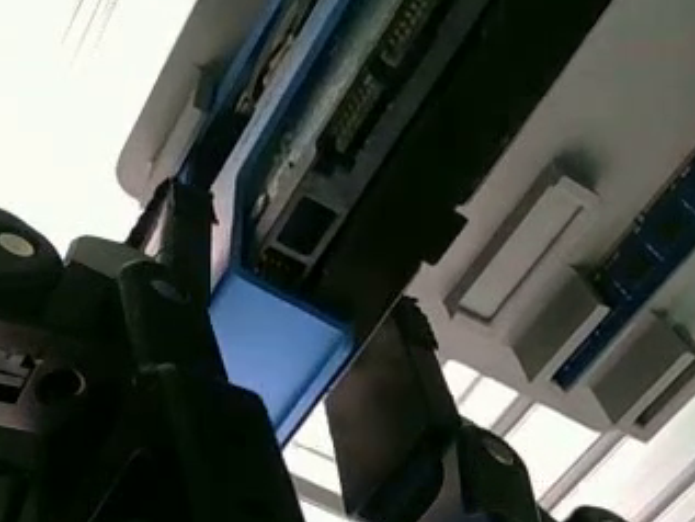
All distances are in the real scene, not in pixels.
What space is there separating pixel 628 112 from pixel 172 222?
0.613 feet

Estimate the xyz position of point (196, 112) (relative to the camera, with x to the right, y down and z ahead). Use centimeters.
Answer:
(-4.3, -4.2, 24.7)

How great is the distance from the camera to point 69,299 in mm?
106

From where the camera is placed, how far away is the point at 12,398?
0.098m

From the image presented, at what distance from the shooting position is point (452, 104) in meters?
0.119

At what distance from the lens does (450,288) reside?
0.979ft

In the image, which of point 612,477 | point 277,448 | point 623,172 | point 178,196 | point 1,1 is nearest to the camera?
point 277,448

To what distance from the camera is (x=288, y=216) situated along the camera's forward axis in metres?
0.122

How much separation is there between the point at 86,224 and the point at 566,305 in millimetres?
161

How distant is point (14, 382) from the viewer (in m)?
0.097

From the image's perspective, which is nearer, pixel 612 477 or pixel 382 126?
pixel 382 126

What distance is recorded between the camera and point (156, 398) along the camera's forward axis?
0.287ft

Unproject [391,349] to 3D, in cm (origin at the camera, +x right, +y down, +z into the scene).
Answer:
(0.7, 1.5, 14.3)

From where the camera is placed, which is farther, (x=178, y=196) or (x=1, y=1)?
(x=1, y=1)

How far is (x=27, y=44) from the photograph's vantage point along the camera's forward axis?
25.8cm

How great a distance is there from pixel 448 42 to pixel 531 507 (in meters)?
0.061

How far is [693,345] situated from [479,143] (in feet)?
0.709

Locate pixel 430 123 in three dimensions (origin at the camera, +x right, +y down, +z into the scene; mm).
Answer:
(11, -18, 119)

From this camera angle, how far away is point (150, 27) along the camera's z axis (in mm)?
260

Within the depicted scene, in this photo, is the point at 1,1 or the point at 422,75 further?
the point at 1,1

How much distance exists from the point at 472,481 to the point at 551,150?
187 mm

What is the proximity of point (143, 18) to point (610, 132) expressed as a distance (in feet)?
0.476

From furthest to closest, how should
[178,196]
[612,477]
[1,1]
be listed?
[612,477] > [1,1] > [178,196]
